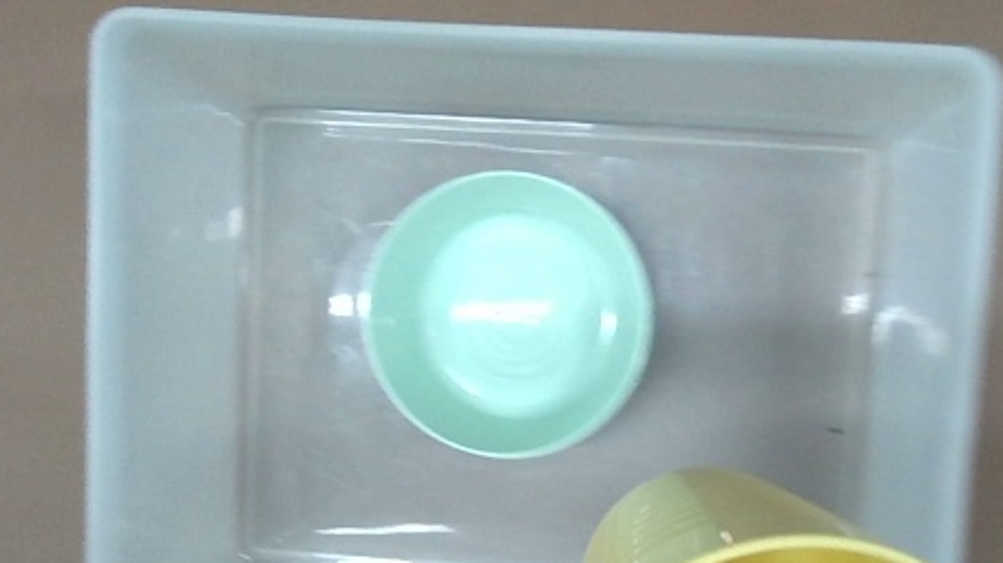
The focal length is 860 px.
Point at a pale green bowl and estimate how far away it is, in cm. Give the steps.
Position in the image: (509, 323)
Edges: (493, 456), (525, 173)
Apparent size = √((525 − 493)² + (456 − 173)²) = 285 px
Real size ≈ 13.0 cm
Depth = focal length × real size / apparent size = 860 × 13.0 / 285 = 39.2 cm
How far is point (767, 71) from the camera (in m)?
0.316
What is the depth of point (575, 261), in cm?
40.3
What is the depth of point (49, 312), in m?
0.410
